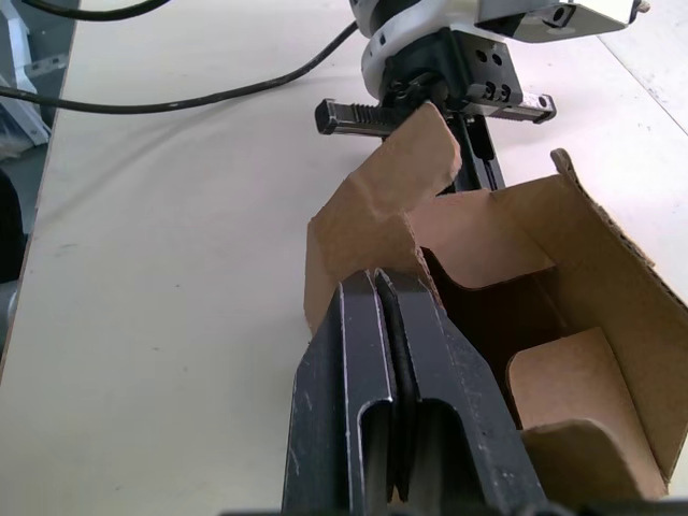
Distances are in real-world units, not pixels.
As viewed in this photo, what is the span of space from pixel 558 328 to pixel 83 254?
20.2cm

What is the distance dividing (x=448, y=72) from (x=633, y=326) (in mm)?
111

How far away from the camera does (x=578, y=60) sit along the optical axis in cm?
28.2

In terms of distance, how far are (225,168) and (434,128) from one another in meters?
0.153

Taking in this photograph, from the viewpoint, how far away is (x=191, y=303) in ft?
0.599

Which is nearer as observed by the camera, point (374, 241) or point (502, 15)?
point (374, 241)

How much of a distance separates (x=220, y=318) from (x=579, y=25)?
7.30 inches

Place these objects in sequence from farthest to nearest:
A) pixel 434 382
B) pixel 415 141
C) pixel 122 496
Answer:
pixel 122 496 > pixel 415 141 > pixel 434 382

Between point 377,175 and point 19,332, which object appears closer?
point 377,175

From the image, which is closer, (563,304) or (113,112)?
(563,304)

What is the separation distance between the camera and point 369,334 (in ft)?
0.224

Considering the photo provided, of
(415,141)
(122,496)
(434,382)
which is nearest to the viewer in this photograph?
(434,382)

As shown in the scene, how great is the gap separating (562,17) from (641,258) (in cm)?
11.2

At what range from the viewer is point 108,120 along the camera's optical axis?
241mm

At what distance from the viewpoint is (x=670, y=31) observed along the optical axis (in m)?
0.299

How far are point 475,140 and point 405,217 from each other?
9.7 centimetres

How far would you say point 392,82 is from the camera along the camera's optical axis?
17.4cm

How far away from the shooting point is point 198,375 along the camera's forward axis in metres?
0.166

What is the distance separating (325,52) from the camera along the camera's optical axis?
0.267m

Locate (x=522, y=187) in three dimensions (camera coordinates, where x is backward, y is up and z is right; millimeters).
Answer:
(-120, 19, 51)

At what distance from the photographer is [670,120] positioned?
253mm

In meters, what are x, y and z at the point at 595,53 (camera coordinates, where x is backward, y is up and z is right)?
(-0.286, 0.140, 0.173)

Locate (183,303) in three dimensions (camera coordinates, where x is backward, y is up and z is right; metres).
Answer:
(-0.183, -0.021, -0.070)
